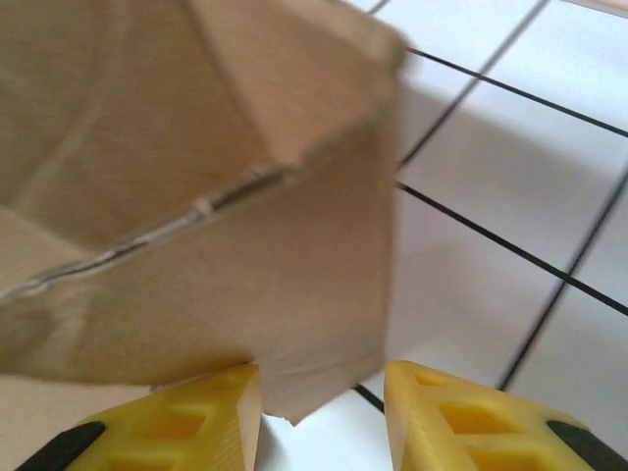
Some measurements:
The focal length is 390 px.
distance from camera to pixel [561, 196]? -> about 20 cm
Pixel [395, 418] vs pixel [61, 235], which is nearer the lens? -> pixel [395, 418]
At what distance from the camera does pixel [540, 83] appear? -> about 24 cm
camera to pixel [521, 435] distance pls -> about 6 cm
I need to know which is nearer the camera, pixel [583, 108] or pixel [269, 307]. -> pixel [269, 307]
